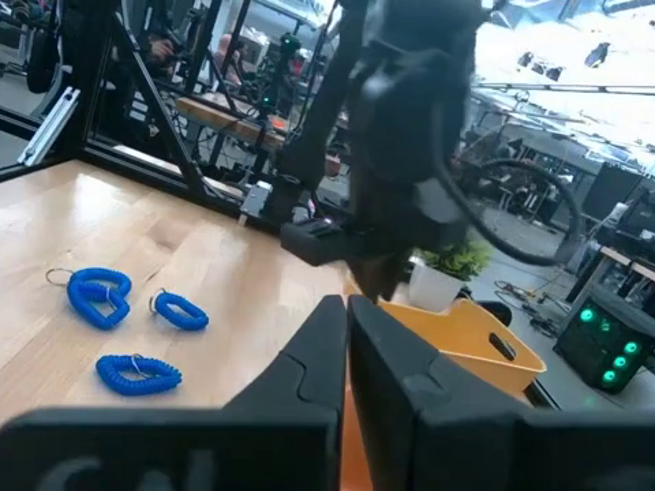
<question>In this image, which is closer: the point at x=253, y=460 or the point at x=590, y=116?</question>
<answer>the point at x=253, y=460</answer>
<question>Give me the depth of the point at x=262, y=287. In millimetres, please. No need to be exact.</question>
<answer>571 millimeters</answer>
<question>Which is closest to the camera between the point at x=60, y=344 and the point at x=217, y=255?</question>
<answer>the point at x=60, y=344</answer>
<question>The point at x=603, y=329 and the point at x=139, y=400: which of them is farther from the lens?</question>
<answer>the point at x=603, y=329</answer>
